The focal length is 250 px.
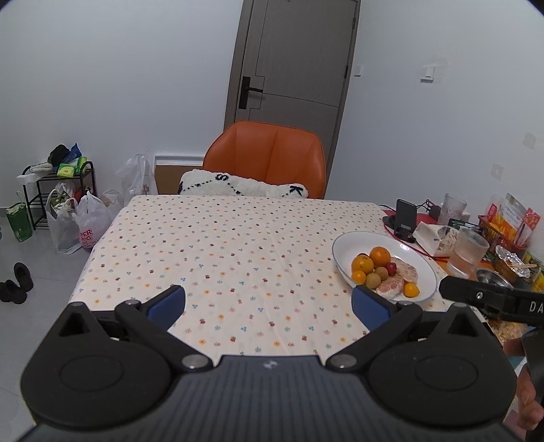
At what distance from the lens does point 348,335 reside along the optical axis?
0.309 m

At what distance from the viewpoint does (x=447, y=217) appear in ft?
1.998

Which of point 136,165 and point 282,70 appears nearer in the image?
point 136,165

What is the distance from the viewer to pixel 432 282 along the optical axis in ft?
1.229

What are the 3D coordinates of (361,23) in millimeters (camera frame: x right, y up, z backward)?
(703, 1570, -1386)

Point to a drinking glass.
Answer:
[468, 252]

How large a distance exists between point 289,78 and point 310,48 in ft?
0.967

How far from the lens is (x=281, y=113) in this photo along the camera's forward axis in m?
1.719

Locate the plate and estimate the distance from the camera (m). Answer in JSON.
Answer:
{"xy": [354, 240], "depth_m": 0.479}

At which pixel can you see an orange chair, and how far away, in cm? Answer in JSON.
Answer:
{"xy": [269, 153], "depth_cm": 97.9}

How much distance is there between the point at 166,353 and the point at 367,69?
6.314 ft

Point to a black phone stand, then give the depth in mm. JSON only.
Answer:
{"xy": [405, 218], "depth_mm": 598}

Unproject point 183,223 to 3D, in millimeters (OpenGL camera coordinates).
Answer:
(-178, 7, -499)

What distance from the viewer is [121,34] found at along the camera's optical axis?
1127mm

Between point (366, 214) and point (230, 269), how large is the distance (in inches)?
17.96

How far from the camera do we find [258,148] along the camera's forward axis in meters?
0.970

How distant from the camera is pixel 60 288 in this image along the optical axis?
3.581ft

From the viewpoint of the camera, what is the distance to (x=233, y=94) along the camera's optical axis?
1571mm

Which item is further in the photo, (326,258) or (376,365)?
(326,258)

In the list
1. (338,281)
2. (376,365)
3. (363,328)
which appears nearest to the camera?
(376,365)

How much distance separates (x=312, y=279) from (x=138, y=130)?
5.572 ft
